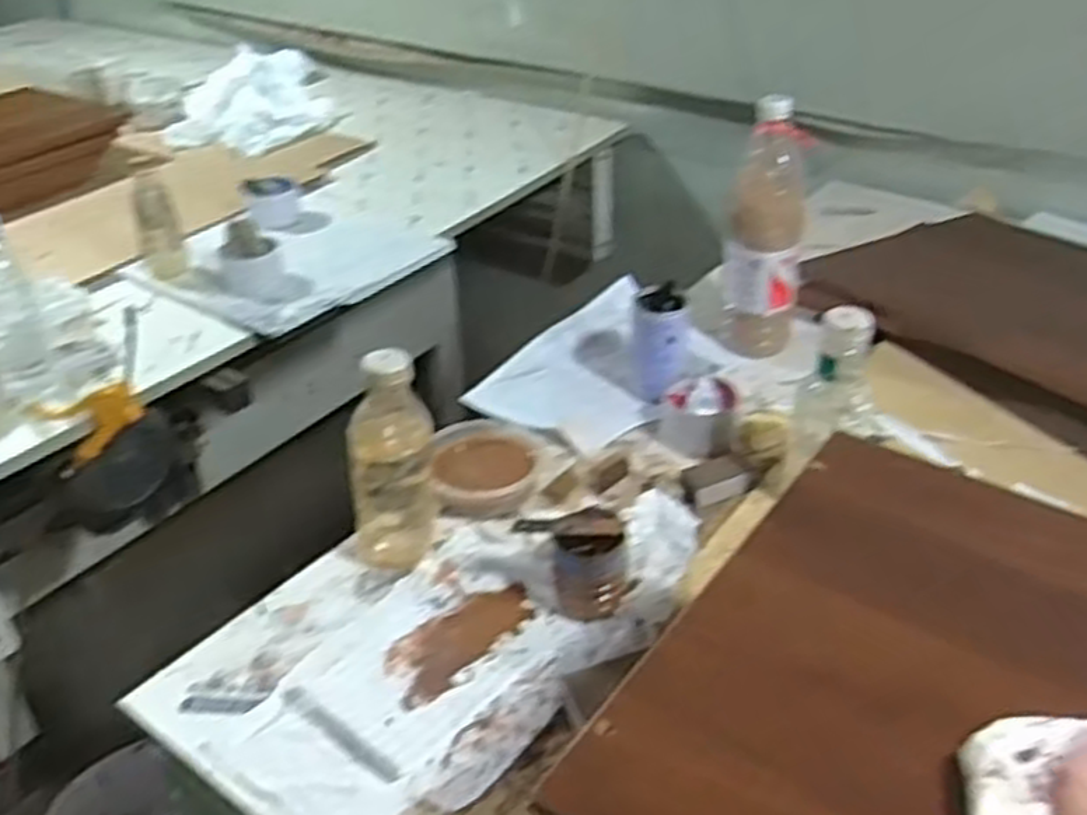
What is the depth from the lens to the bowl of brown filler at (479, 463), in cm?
103.5
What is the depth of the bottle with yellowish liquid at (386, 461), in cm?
89.9
